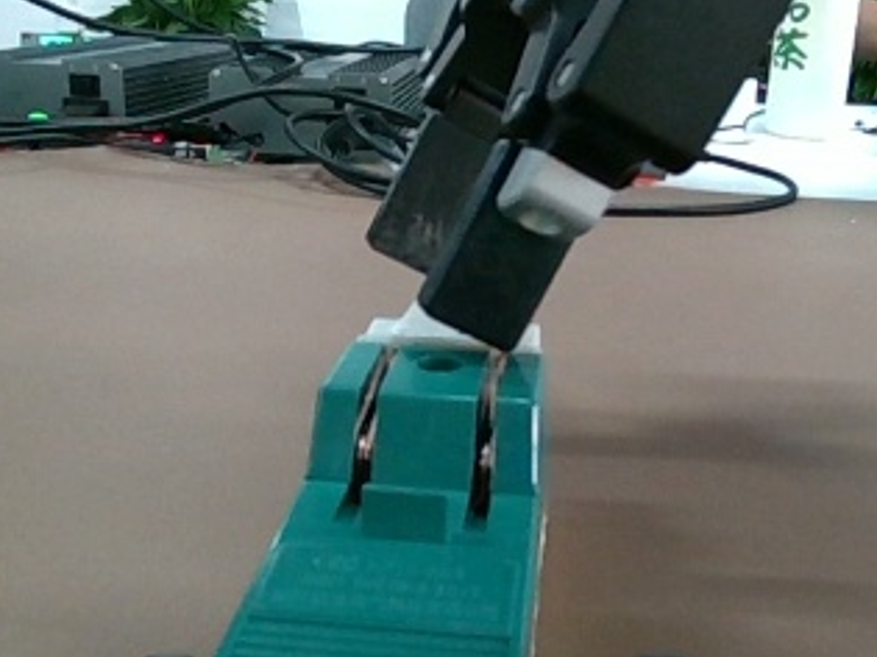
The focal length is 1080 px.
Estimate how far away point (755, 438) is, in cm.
30.9
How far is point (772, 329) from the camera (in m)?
0.40
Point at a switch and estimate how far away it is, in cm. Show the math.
Location: (416, 605)
Endpoints: (240, 606), (534, 631)
Size in the image = sqrt((534 - 240)^2 + (631 - 606)^2) = 295 px
Real size: about 4.4 cm
Distance from the camera = focal length * real size / size in the image = 1080 * 4.4 / 295 = 16.1 cm
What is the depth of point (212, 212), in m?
0.54
